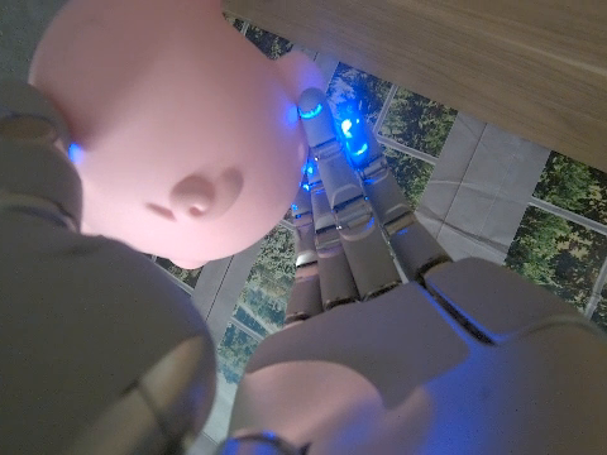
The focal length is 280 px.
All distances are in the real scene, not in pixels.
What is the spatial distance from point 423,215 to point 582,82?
23.1 centimetres

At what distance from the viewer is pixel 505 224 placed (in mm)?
405

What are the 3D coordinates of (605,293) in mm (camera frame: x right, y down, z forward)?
(422, 85, 355)

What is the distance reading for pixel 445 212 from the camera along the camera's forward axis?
0.434 m

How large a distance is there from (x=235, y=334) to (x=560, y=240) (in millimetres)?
549

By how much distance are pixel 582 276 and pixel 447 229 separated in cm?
19.1

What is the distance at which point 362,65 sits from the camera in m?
0.486

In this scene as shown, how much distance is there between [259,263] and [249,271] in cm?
2.4

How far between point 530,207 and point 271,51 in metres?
0.521

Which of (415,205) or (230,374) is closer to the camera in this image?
(415,205)

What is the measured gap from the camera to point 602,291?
357 mm

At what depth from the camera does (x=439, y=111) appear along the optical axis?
454mm

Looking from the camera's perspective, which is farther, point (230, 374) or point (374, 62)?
point (230, 374)

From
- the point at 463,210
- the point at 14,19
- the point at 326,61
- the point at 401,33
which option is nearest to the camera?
the point at 401,33

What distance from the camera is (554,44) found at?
10.05 inches

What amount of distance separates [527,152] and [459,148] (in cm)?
9.8

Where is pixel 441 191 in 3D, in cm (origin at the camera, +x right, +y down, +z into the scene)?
(22.5, -5.3, 43.9)

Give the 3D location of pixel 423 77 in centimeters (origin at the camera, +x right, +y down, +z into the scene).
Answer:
(18.2, -20.8, 41.8)

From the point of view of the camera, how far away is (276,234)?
52.9cm

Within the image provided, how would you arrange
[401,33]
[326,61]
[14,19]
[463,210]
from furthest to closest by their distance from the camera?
[14,19] > [326,61] > [463,210] > [401,33]

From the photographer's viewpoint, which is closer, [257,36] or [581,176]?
[581,176]

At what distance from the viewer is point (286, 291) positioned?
0.511 m

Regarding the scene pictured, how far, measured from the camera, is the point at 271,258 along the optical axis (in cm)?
52.7
